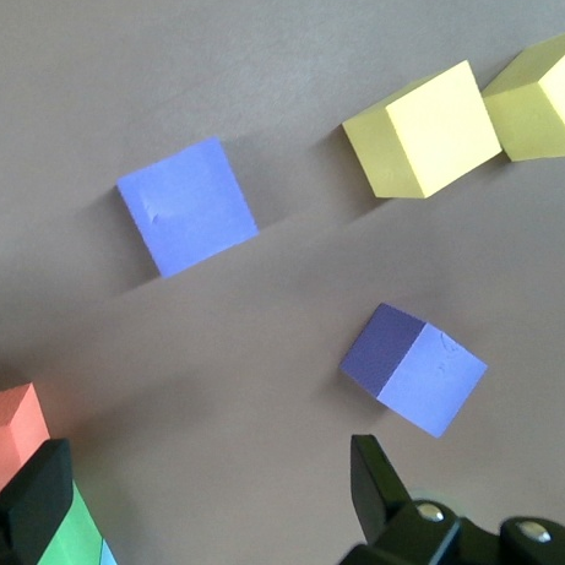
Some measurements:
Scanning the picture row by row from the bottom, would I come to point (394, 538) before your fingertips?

yes

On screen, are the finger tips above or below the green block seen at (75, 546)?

above

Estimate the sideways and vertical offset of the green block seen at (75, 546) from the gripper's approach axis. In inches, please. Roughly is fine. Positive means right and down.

-4, 5

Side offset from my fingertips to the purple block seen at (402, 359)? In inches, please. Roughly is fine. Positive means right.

5

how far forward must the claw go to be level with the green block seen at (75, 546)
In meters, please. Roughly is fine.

0.12

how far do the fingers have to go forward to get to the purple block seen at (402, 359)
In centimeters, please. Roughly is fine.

14

